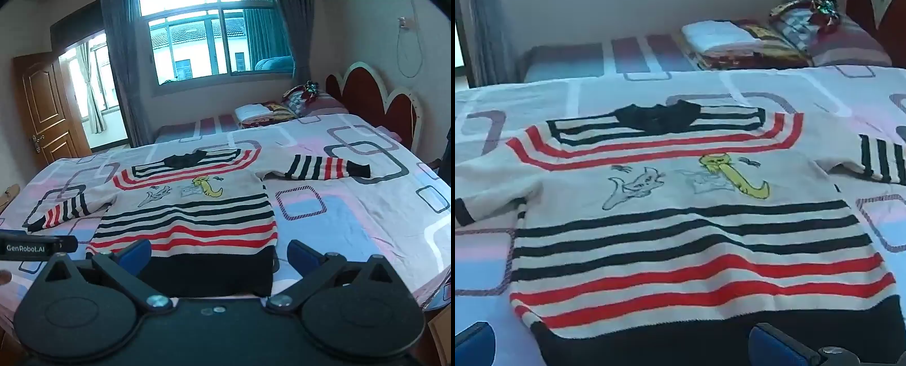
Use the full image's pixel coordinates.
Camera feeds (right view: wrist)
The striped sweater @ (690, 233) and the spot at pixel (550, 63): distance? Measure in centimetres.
167.2
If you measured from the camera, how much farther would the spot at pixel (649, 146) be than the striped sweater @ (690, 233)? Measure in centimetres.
16.6
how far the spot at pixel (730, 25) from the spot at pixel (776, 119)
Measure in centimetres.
141.0
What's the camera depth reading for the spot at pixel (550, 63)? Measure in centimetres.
182.0
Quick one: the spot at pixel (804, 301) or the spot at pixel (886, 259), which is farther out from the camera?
spot at pixel (886, 259)
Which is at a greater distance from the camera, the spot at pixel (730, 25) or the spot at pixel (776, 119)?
spot at pixel (730, 25)
